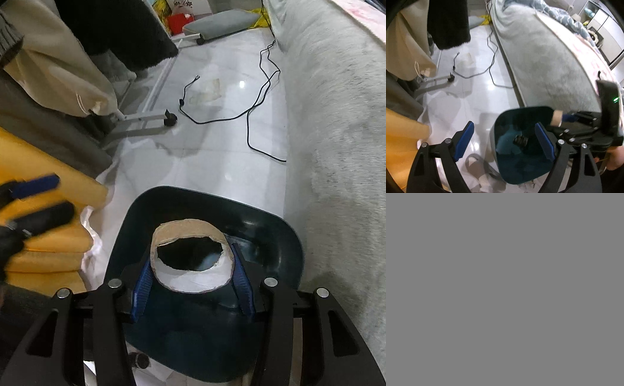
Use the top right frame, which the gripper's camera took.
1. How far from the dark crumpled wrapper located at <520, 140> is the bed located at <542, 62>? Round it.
About 40cm apart.
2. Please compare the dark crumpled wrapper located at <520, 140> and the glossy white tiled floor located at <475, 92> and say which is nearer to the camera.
The closer one is the dark crumpled wrapper.
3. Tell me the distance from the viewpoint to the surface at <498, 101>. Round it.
I'd estimate 55cm.
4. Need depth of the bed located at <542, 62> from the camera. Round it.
Depth: 31cm.
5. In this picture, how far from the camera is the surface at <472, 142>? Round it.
The depth is 43cm.
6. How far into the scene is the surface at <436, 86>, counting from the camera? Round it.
Close to 48cm.
